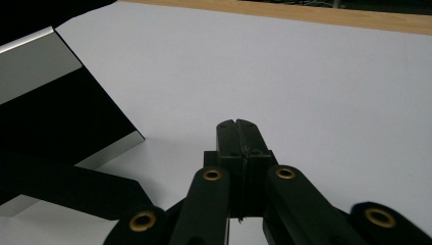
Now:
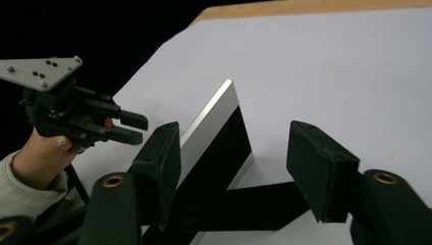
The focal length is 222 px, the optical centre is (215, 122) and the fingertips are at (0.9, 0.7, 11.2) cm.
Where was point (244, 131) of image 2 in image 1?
[110, 102]
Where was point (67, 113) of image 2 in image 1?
out of view
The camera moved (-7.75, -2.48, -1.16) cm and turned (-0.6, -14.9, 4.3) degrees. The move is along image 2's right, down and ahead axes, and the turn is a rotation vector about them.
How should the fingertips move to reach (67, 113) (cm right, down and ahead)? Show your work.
In image 1: out of view, so can't triangulate
Depth ≈ 27.9 cm
Right of the camera ≈ -18.8 cm
Down from the camera ≈ -1.1 cm
From the fingertips = (right, down, depth) - fingertips = (-18.8, -1.1, 27.9) - (0.9, 0.7, 11.2) = (-19.7, -1.8, 16.7) cm
Is that point where the fingertips would close? no
